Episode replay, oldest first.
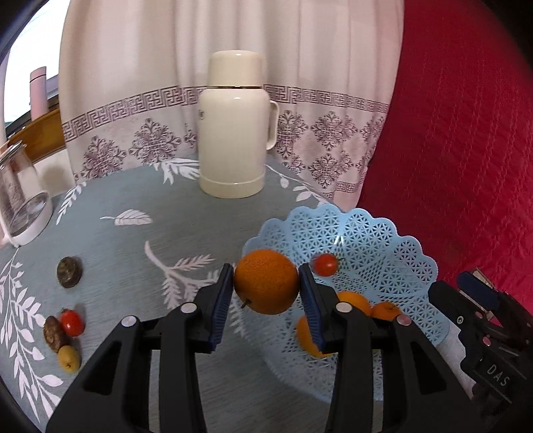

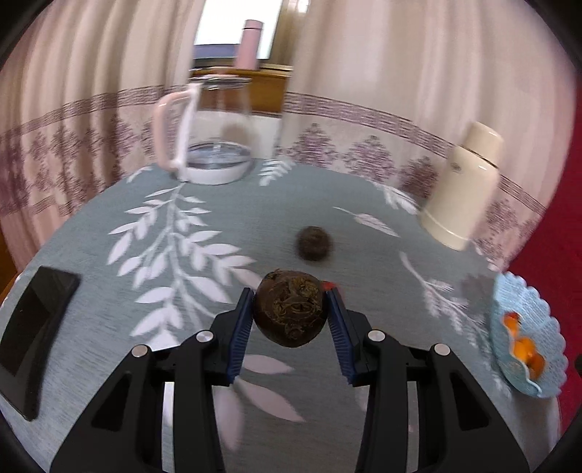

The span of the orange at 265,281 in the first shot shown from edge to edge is 38mm.
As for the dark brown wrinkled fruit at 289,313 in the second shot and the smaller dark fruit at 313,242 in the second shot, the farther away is the smaller dark fruit.
